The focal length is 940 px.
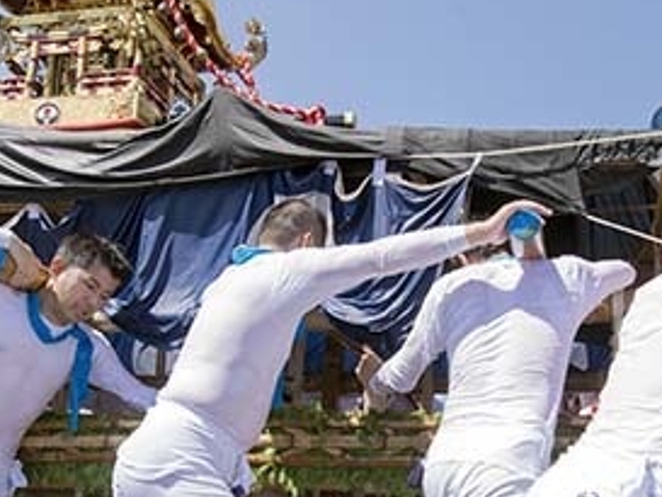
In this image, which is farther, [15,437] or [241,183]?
[241,183]

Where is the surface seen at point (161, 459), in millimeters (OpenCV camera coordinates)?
(-565, 716, 3176)

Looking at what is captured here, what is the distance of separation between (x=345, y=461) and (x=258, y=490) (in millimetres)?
495

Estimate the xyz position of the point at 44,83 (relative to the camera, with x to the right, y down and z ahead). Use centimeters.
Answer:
(-386, -219, 1390)

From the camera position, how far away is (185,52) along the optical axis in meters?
14.5

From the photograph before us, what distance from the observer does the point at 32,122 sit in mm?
12809

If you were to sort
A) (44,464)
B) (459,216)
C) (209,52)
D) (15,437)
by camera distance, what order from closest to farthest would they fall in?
(15,437) < (44,464) < (459,216) < (209,52)

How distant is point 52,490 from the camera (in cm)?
502

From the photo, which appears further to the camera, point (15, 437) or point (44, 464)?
point (44, 464)

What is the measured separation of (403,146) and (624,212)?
183 cm

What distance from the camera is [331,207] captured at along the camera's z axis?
6.74m

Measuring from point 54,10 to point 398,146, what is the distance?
30.1 feet

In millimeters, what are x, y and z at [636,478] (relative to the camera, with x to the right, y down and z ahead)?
(711, 533, 2063)

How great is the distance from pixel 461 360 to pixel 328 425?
174 centimetres

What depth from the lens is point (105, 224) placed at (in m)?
7.30

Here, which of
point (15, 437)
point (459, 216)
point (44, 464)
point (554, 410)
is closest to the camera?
point (554, 410)

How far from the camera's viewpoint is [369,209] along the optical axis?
21.9 feet

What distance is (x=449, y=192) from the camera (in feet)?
21.4

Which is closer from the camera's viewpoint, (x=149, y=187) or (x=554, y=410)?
(x=554, y=410)

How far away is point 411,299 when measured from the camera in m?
6.47

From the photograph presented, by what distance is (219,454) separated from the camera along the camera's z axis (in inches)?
128

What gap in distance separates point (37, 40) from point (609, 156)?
33.1ft

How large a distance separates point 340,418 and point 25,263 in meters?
1.70
